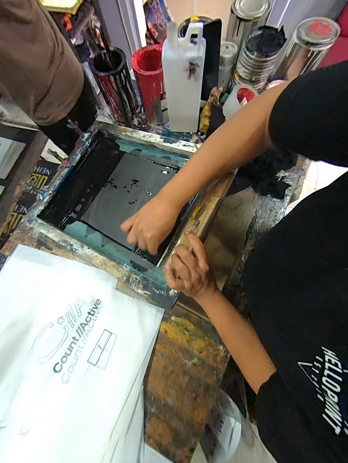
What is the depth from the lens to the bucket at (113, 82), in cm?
47.7
